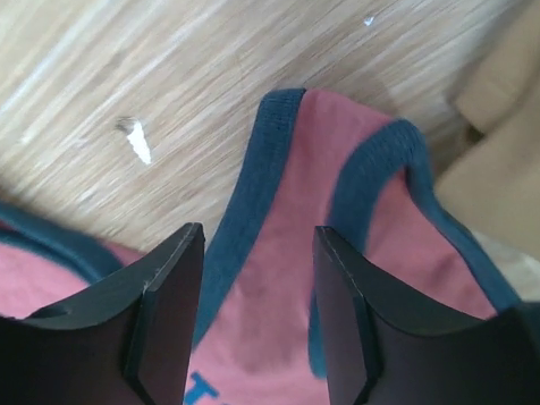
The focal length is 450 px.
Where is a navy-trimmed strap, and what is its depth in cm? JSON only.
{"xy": [33, 234], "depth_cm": 23.7}
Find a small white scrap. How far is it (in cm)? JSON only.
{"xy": [132, 126], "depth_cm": 20.7}
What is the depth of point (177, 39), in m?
0.185
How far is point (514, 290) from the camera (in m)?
0.165
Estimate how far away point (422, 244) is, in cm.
17.1
